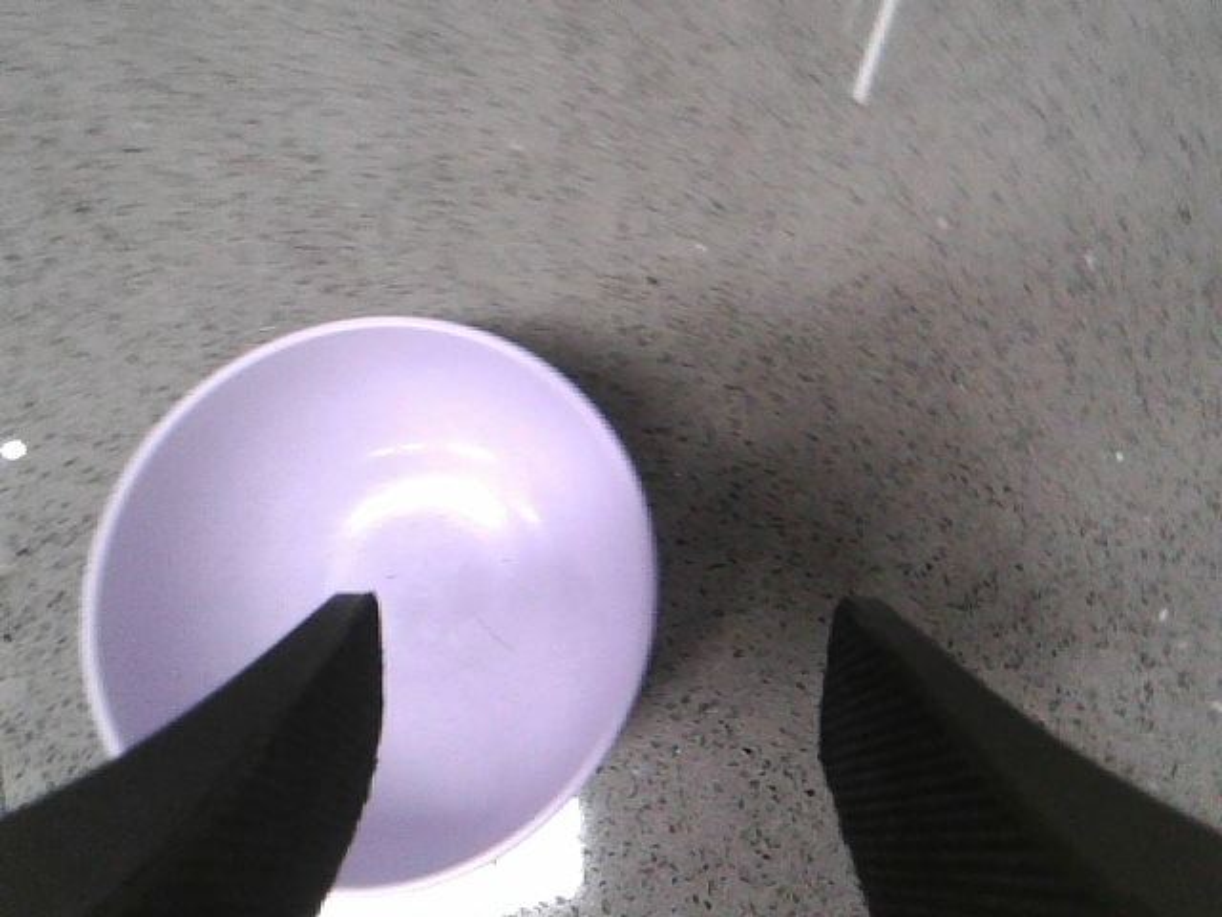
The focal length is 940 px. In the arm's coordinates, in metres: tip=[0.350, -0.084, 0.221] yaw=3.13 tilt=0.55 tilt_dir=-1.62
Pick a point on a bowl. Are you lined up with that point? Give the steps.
Bowl: at (405, 459)
Going straight down, the gripper lands at: (587, 630)
Error right in the picture ≈ -0.054 m
Error up in the picture ≈ 0.047 m
Picture right, in the arm's axes = (cos(yaw), sin(yaw)) = (cos(3.13), sin(3.13)) = (-1.000, 0.012)
Picture up, in the arm's axes = (-sin(yaw), cos(yaw)) = (-0.012, -1.000)
Move = error right · picture right + error up · picture up = -0.054 · (-1.000, 0.012) + 0.047 · (-0.012, -1.000) = (0.053, -0.048) m
Goal = tip + move = (0.350, -0.084) + (0.053, -0.048) = (0.403, -0.132) m
Distance to move = √(0.053² + (-0.048)²) = 0.072 m
Lined up (within 0.02 m)? 0.072 ≥ 0.02, so no
